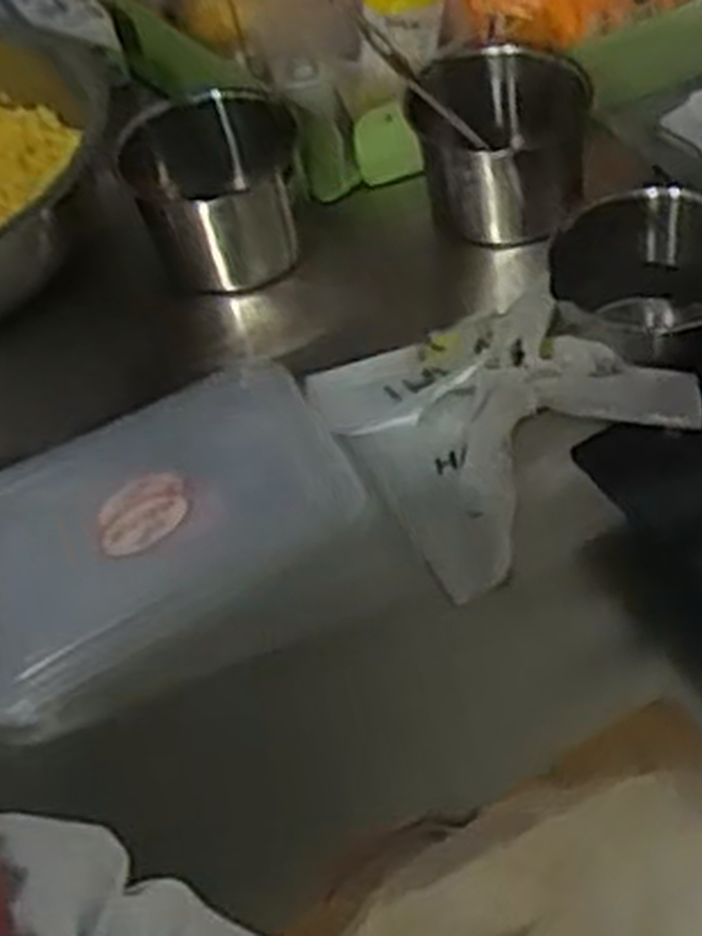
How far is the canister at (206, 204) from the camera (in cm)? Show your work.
Edge pixels: (212, 88), (212, 294)
True size ≈ 17.5 cm
Size in the image = 294 - 88 = 206 px
Focal length ≈ 1270 px
Distance = focal length × true size / size in the image = 1270 × 17.5 / 206 = 107.9 cm
